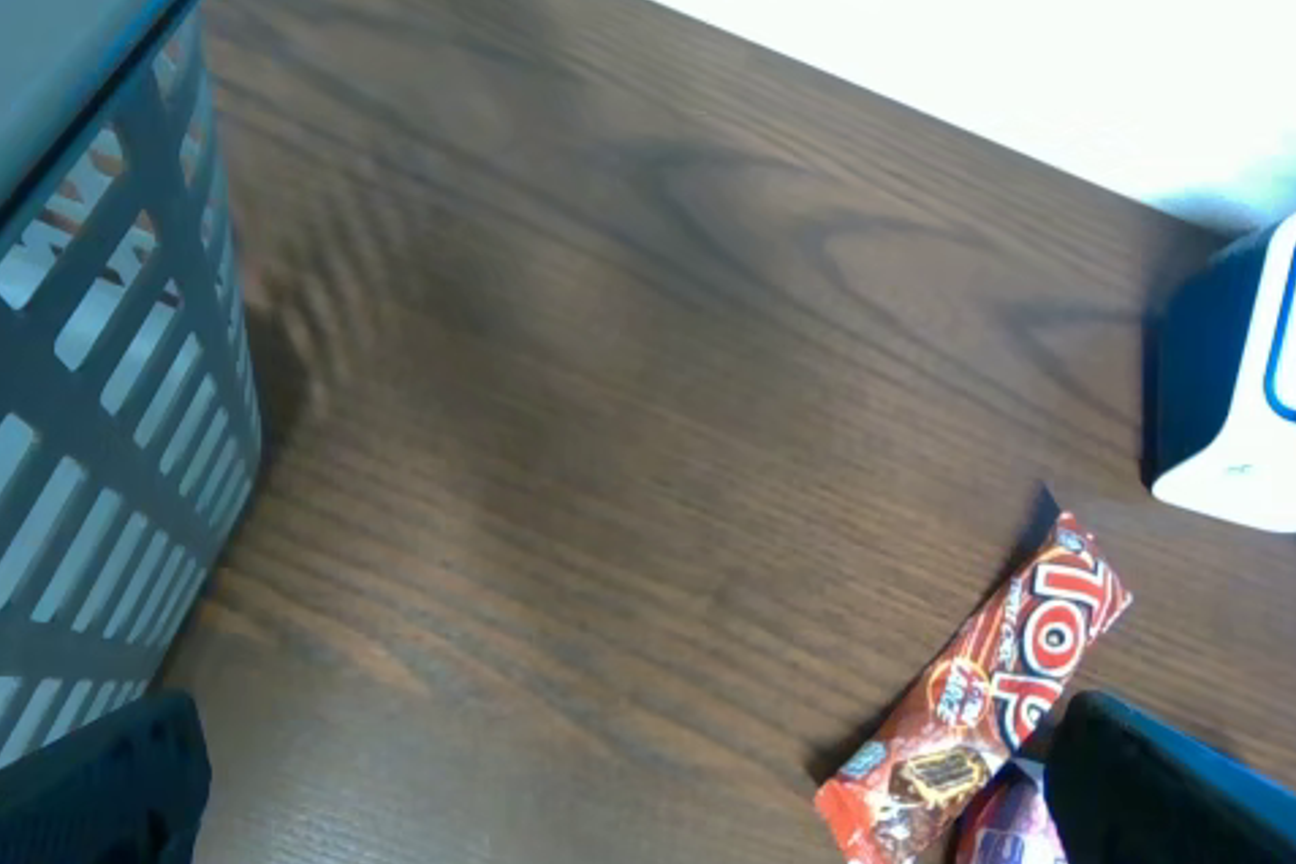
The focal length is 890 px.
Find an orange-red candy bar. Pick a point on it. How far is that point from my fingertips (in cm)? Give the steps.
Where the fingertips would meet: at (615, 741), depth: about 9.5 cm
Orange-red candy bar: at (979, 699), depth: about 34.5 cm
Forward = object depth - fingertip depth = 34.5 - 9.5 = 25.0 cm
Right of the fingertips: about 14.0 cm
Down from the fingertips: about 7.3 cm
Straight-line distance = sqrt(forward^2 + right^2 + down^2) = sqrt(25.0^2 + 14.0^2 + 7.3^2) = 29.6 cm
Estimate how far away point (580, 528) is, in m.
0.354
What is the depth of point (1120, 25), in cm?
38.5
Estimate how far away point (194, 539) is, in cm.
28.3
